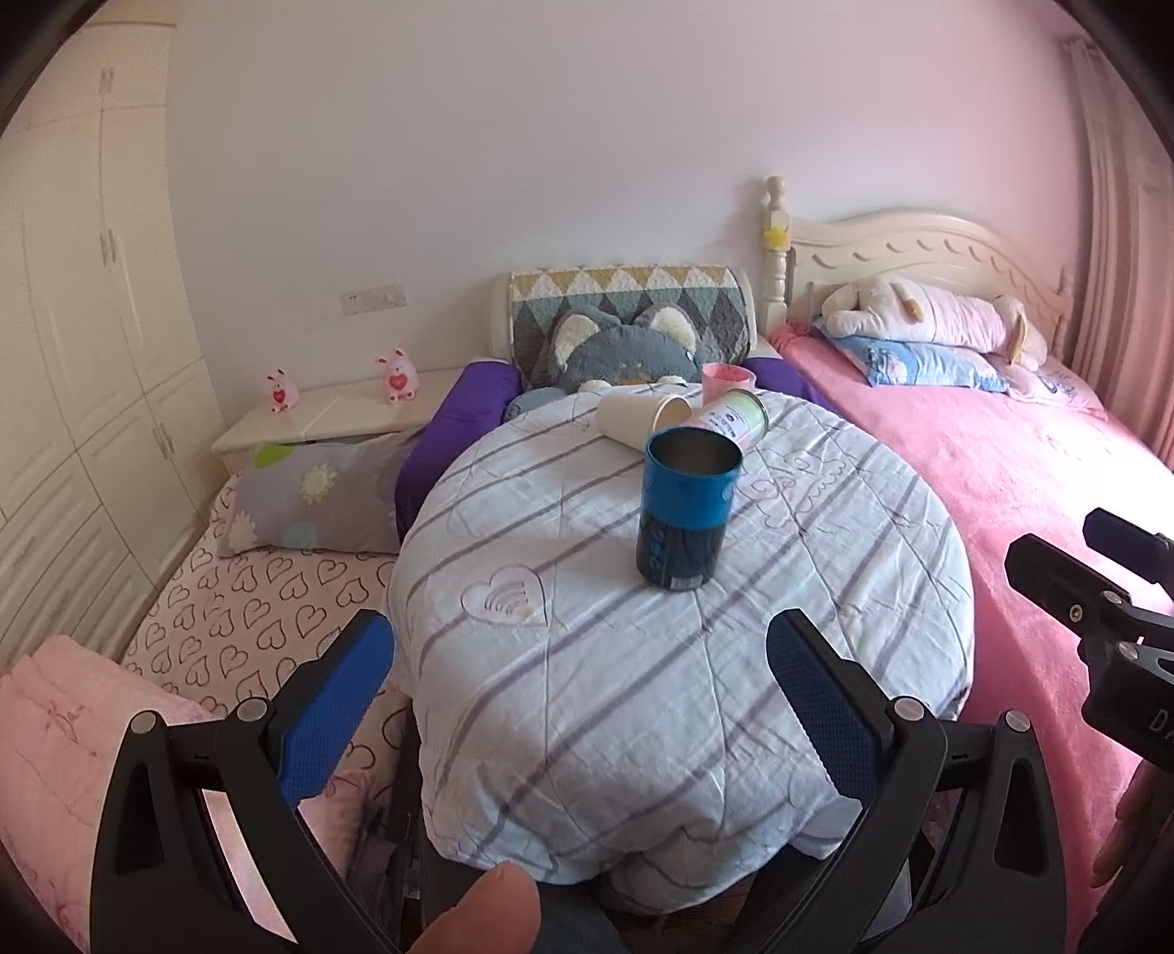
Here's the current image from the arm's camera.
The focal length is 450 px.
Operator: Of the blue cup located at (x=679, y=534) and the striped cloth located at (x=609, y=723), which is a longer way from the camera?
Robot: the blue cup
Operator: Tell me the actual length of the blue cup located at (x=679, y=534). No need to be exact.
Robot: around 12 cm
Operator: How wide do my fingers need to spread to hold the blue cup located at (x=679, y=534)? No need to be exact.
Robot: around 6 cm
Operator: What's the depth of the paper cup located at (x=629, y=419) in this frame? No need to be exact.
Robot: around 48 cm
